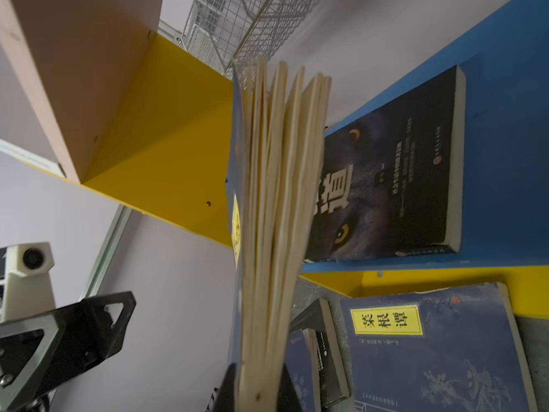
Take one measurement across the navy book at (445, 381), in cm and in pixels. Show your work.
Real span: about 18.6 cm
Edge pixels: (355, 394), (528, 371)
Apparent span = sqrt((528 - 355)^2 + (394 - 371)^2) = 175 px
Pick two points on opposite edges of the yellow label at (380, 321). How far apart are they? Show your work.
Real span: about 8.5 cm
Edge pixels: (353, 324), (419, 319)
Apparent span = sqrt((419 - 353)^2 + (324 - 319)^2) = 66 px
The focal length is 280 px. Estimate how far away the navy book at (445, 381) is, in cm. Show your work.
Depth = focal length * real span / apparent span = 280 * 18.6 / 175 = 29.8 cm
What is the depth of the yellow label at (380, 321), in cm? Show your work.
Depth = focal length * real span / apparent span = 280 * 8.5 / 66 = 36.1 cm
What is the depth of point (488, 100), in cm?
20.2
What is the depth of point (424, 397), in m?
0.289
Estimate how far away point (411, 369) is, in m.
0.307
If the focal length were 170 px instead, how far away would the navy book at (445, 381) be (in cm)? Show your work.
Depth = focal length * real span / apparent span = 170 * 18.6 / 175 = 18.1 cm
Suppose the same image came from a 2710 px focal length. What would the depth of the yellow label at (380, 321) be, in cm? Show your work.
Depth = focal length * real span / apparent span = 2710 * 8.5 / 66 = 349.0 cm
